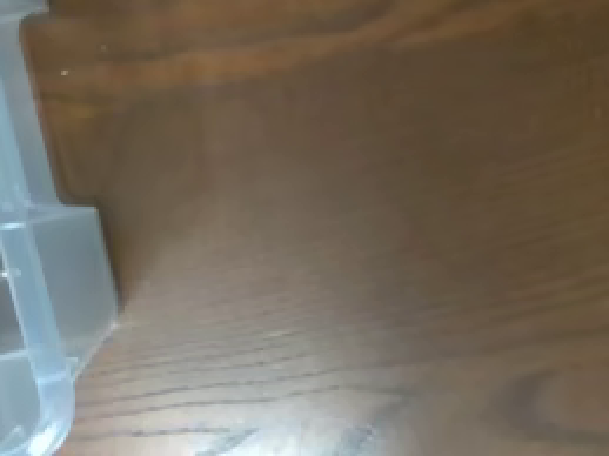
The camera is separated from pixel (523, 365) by 39.9 centimeters.
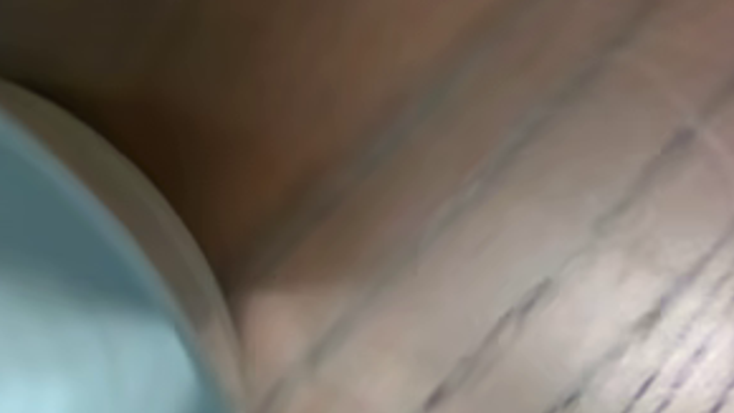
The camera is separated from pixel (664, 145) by 11.9 centimeters.
